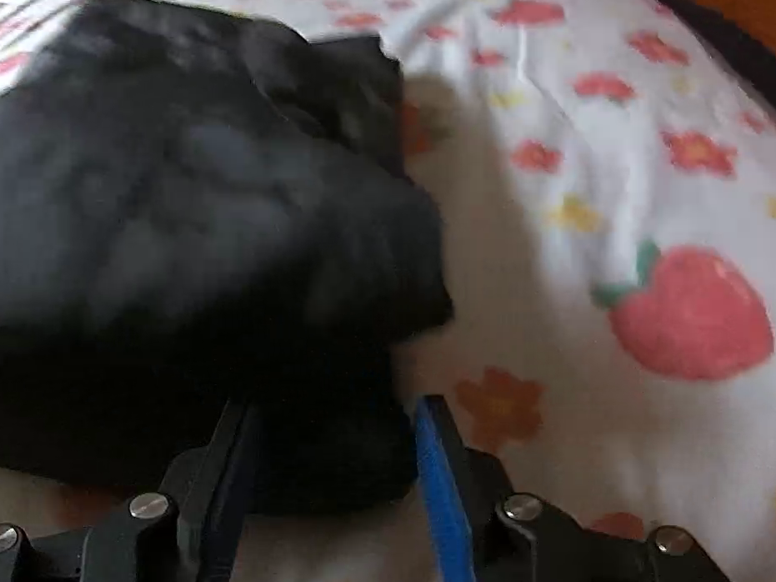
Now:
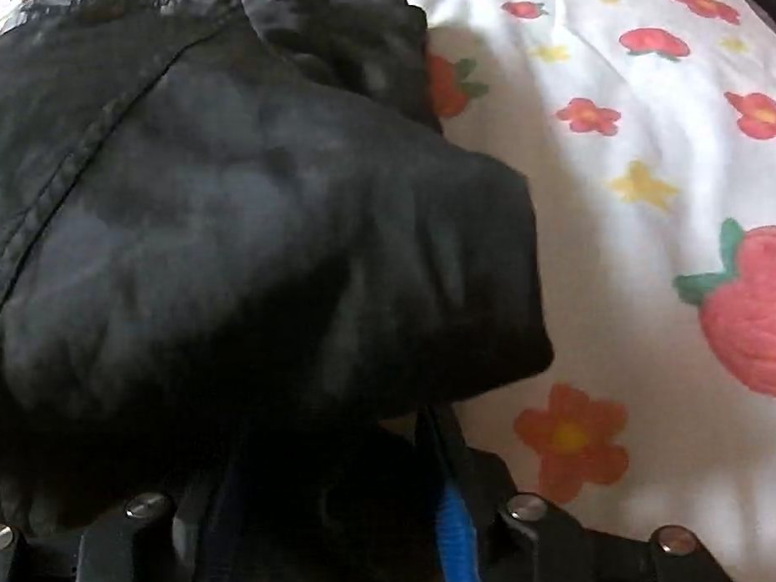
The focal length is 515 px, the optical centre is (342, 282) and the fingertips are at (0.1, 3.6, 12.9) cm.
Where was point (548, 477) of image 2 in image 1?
[481, 434]
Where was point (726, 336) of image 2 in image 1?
[633, 332]
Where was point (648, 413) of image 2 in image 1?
[563, 390]
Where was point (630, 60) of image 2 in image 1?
[579, 105]
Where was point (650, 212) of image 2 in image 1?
[578, 235]
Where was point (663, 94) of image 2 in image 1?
[604, 135]
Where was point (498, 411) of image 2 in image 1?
[440, 380]
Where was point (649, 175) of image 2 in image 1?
[581, 205]
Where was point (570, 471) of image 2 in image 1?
[498, 430]
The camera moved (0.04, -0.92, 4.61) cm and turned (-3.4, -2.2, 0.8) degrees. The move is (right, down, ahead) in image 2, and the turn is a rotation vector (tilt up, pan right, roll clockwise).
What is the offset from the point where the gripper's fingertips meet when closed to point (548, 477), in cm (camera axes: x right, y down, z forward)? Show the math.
In image 1: (481, 434)
Lens distortion: too large to triangulate
Depth by eye ≈ 11.8 cm
Right of the camera ≈ 5.3 cm
Down from the camera ≈ 5.0 cm
From the fingertips = (right, down, depth) - fingertips = (5.3, 5.0, 11.8) - (0.1, 3.6, 12.9) = (5.2, 1.4, -1.1) cm
Is that point where the fingertips would close? no
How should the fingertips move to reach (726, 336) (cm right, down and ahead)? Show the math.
In image 1: (633, 332)
Lens distortion: too large to triangulate
Depth by eye ≈ 12.9 cm
Right of the camera ≈ 12.2 cm
Down from the camera ≈ 1.7 cm
From the fingertips = (right, down, depth) - fingertips = (12.2, 1.7, 12.9) - (0.1, 3.6, 12.9) = (12.1, -1.9, 0.0) cm
Is that point where the fingertips would close? no
